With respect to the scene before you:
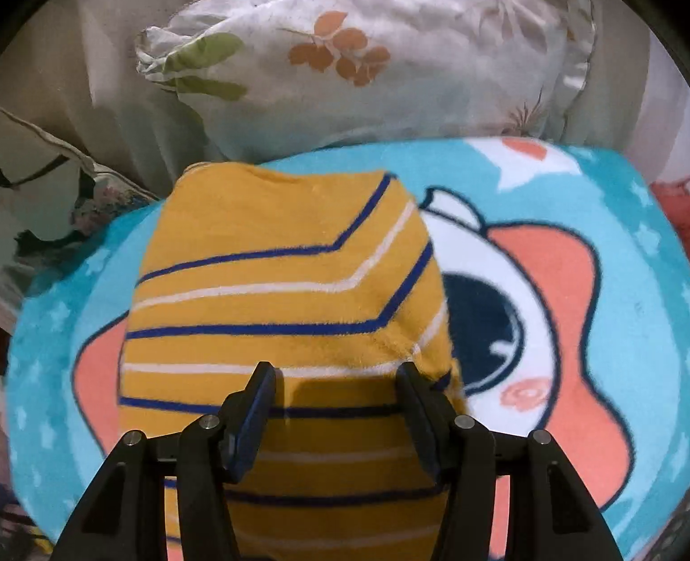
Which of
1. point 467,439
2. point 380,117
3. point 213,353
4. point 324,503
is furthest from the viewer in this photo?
point 380,117

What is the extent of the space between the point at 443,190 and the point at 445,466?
8.62 inches

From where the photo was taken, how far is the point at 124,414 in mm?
107

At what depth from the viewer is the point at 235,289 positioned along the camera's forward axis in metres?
0.138

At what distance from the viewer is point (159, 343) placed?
0.126 metres

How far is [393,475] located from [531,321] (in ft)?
0.452

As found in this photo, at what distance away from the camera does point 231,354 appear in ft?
0.393

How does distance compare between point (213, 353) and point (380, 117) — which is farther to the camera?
point (380, 117)

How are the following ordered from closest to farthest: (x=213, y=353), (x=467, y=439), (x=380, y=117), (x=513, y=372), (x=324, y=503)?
(x=467, y=439)
(x=324, y=503)
(x=213, y=353)
(x=513, y=372)
(x=380, y=117)

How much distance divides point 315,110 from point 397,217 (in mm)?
160

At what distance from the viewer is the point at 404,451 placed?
0.300 feet

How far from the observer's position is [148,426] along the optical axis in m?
0.102

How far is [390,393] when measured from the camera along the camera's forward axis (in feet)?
0.339

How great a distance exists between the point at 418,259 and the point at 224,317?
101mm

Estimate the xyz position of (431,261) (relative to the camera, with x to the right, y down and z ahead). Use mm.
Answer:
(42, -9, 130)

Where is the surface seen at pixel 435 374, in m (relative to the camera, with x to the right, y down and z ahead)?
(0.037, 0.038, 0.105)

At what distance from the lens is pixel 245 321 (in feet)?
0.420

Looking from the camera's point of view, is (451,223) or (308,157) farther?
(308,157)

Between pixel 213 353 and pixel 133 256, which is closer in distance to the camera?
pixel 213 353

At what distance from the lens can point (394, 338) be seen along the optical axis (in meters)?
0.112

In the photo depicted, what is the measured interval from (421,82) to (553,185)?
0.162 meters

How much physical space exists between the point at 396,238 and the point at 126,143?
366 mm

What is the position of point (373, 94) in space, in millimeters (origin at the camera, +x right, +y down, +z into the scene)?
(27, -171, 211)
